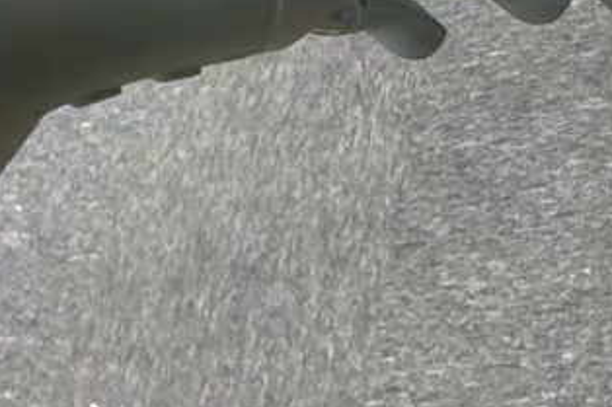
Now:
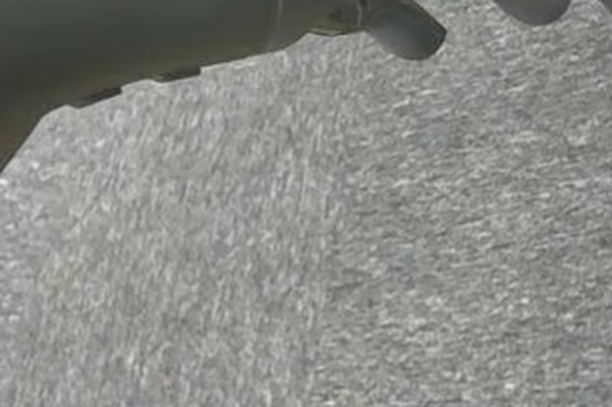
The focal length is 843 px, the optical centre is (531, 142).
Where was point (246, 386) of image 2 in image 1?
[309, 337]
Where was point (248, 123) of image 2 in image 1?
[318, 78]
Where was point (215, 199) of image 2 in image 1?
[284, 152]
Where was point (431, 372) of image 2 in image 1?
[490, 336]
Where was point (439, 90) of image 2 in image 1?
[509, 52]
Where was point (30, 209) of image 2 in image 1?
[110, 152]
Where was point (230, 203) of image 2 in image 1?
[299, 156]
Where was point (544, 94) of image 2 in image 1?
out of view
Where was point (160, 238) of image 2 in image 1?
[231, 187]
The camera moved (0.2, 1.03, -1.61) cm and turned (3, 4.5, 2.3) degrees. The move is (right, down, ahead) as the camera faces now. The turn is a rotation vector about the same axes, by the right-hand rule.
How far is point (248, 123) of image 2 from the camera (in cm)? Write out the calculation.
Same point in image 1: (318, 78)
Lens distortion: small
Without the rotation = (318, 78) rotated by (-3, -4.5, -2.3) degrees = (245, 131)
Shift in y = 131 − 123 = 8 px, too small to triangulate
Estimated depth ≈ 118.0 cm
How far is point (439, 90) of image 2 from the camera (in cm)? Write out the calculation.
Same point in image 1: (509, 52)
Lens distortion: small
Without the rotation = (509, 52) rotated by (-3, -4.5, -2.3) degrees = (440, 98)
Shift in y = 98 − 90 = 8 px, too small to triangulate
Estimated depth ≈ 104.0 cm
